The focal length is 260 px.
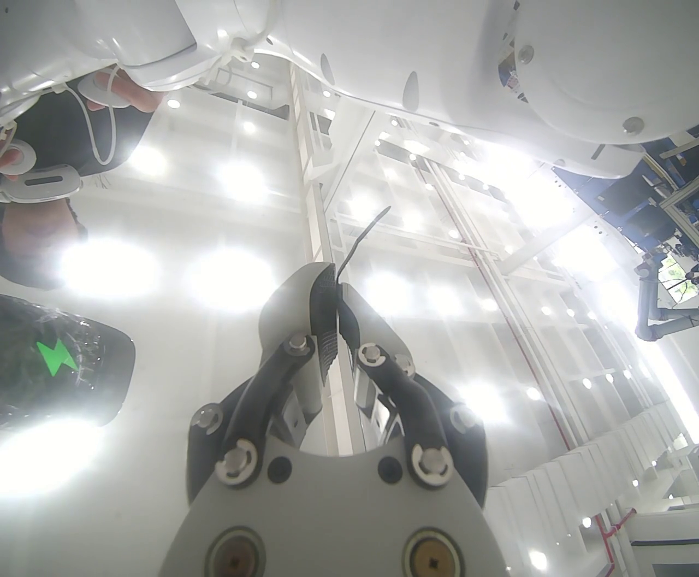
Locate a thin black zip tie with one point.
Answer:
[356, 244]

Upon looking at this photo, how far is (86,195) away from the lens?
3.003 m
